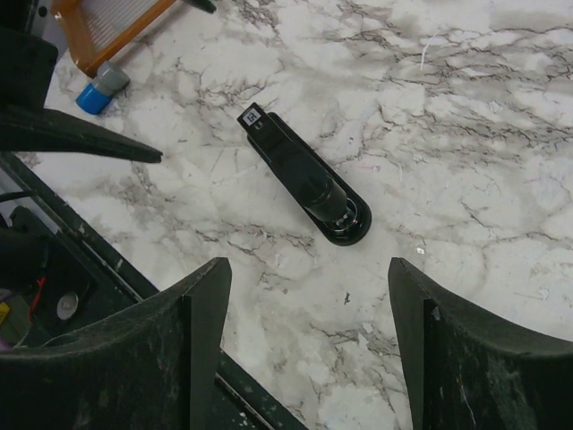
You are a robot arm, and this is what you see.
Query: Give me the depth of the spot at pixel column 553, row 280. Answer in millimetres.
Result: 228 mm.
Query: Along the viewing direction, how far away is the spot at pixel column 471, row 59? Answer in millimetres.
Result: 300 mm.
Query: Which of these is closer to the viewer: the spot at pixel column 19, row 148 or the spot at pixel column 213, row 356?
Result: The spot at pixel column 213, row 356.
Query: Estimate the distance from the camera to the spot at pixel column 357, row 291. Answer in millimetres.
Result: 288 mm.
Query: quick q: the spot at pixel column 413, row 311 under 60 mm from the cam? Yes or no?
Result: No.
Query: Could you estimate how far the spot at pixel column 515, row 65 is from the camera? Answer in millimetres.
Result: 282 mm.
